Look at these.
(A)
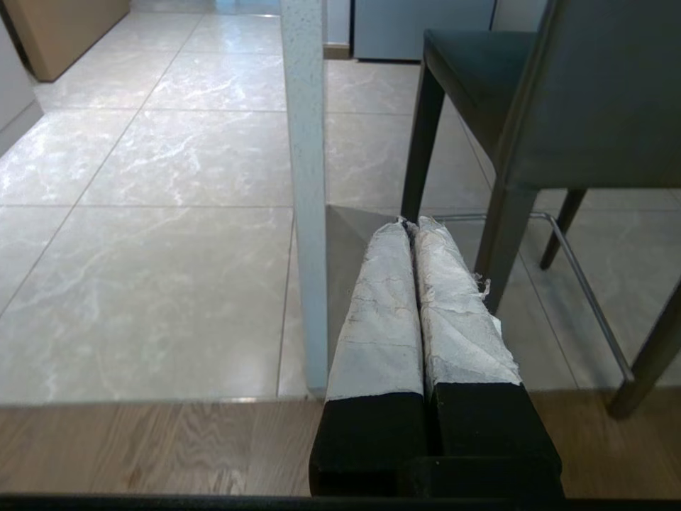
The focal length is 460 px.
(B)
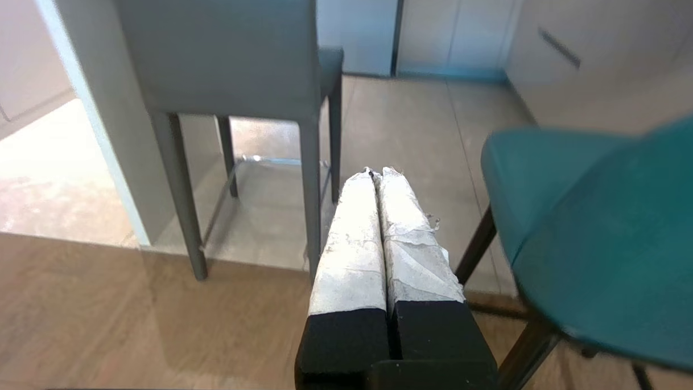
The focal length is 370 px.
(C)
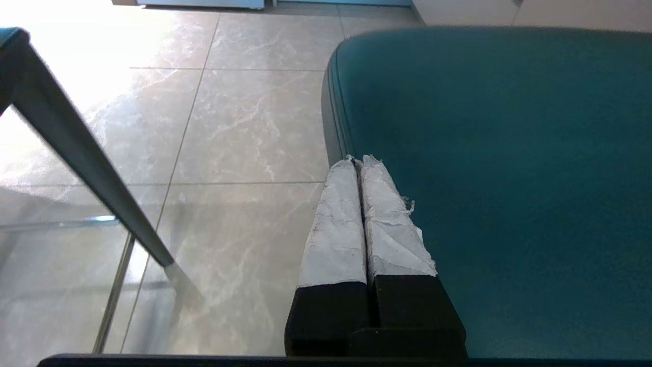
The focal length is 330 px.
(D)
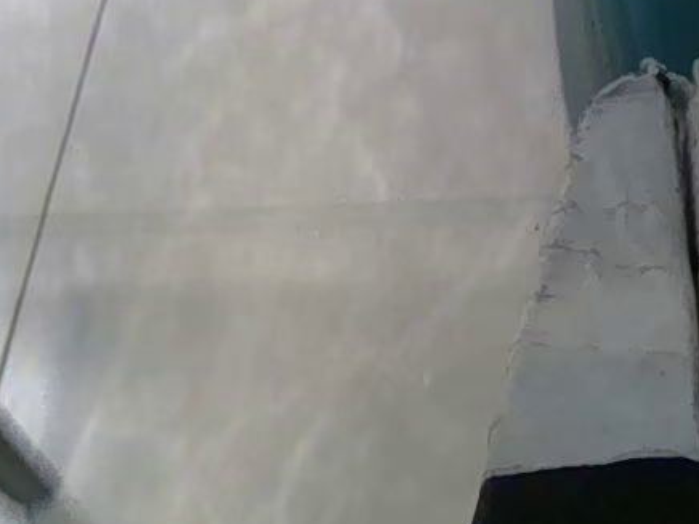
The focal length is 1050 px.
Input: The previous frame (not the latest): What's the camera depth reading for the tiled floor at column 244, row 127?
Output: roughly 113.2 centimeters
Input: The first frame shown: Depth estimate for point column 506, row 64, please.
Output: roughly 67.2 centimeters
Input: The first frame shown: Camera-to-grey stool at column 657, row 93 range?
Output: roughly 41.4 centimeters
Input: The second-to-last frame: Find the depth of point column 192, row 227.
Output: roughly 87.3 centimeters
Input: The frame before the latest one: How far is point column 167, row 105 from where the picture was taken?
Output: roughly 117.7 centimeters
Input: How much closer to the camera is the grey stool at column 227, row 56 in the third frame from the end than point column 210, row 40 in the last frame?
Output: 41.0 centimeters
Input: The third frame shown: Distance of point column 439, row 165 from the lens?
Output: roughly 25.6 centimeters
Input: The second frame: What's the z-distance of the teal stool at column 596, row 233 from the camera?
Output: roughly 30.6 centimeters
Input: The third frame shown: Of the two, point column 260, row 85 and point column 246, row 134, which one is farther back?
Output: point column 260, row 85
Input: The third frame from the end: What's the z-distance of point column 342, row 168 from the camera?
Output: roughly 162.6 centimeters
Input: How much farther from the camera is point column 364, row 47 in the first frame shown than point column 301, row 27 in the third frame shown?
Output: 51.1 centimeters
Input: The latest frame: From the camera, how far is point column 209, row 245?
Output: roughly 96.6 centimeters
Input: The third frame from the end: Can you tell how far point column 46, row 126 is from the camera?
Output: roughly 180.1 centimeters
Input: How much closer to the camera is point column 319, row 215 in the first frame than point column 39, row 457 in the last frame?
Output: 25.3 centimeters
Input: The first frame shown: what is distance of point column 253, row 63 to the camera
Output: roughly 210.8 centimeters
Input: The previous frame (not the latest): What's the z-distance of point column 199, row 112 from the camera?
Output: roughly 116.8 centimeters
